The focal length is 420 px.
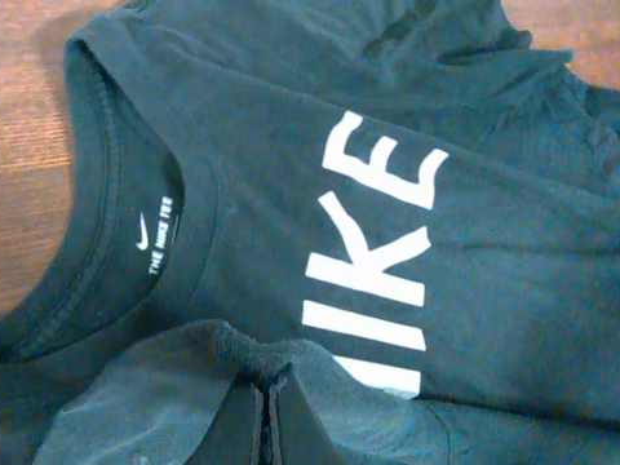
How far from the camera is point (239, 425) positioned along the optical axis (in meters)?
0.064

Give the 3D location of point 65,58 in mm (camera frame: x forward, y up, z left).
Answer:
(219, 96, 135)

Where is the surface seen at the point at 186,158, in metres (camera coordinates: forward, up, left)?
(0.241, 0.044, 0.073)

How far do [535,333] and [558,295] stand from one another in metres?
0.038

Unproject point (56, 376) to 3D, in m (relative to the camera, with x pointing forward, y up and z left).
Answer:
(0.192, -0.070, 0.123)

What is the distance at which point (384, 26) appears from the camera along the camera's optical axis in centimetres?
31.5

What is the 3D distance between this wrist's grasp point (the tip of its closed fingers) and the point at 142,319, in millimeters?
143

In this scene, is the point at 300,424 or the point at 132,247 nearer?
the point at 300,424

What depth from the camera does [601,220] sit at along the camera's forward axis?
34.7cm

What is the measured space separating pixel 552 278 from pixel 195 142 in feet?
0.891

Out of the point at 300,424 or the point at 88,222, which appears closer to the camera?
the point at 300,424

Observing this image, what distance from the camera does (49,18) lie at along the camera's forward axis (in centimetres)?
23.3

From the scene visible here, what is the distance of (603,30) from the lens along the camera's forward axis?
16.76 inches

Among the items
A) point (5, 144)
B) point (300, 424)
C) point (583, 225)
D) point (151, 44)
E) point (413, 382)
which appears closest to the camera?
point (300, 424)

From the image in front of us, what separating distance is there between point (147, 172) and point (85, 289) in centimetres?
7.3

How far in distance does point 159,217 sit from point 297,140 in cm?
10.1

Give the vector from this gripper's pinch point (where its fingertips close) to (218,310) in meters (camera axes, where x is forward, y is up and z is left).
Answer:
(0.136, -0.010, 0.041)

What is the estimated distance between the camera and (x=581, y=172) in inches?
14.09

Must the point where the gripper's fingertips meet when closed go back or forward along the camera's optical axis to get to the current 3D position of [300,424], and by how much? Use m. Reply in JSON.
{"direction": "back", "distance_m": 0.030}

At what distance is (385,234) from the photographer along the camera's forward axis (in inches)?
11.03

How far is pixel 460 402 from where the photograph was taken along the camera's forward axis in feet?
0.898

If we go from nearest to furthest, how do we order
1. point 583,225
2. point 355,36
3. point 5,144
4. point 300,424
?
point 300,424 < point 5,144 < point 355,36 < point 583,225

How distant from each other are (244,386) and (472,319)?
0.807ft

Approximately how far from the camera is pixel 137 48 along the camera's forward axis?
0.783 feet

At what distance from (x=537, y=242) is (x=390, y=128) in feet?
0.462

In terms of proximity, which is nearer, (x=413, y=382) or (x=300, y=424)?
(x=300, y=424)

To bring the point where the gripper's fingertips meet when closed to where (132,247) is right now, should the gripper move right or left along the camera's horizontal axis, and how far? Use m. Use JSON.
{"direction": "left", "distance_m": 0.087}
